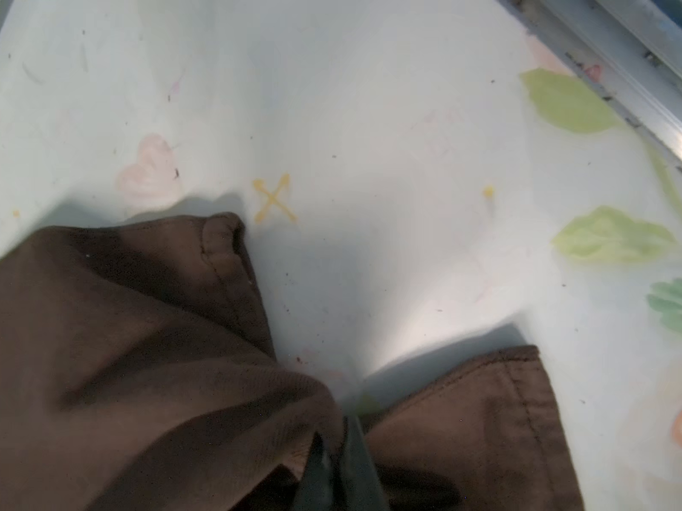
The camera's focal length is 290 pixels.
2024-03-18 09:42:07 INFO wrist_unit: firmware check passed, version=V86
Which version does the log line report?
The log line reports version V86.
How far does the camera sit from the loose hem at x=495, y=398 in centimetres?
12.7
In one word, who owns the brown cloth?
Unknown
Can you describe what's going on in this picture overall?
A piece of brown cloth with stitched edges lies on a pale surface decorated with faded leaves, a pink heart and small yellow marks. Dark gripper tips reach in from the bottom, by a fold of the fabric. A metal frame or rail crosses the top right corner.
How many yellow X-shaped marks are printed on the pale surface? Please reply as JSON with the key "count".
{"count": 1}
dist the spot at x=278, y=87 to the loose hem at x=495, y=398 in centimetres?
16.4
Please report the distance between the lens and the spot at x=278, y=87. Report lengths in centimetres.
13.5
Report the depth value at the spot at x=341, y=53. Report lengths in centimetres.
13.0
